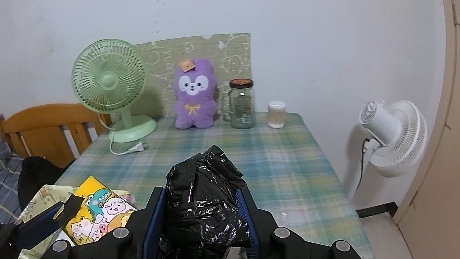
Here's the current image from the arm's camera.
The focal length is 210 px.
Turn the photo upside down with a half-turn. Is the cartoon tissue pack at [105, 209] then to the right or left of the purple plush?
Right.

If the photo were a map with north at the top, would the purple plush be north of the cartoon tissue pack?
Yes.

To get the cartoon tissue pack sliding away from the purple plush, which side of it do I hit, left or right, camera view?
Right.

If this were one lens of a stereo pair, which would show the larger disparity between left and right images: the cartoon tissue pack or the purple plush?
The cartoon tissue pack.

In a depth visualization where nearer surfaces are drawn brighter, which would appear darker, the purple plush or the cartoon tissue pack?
The purple plush.

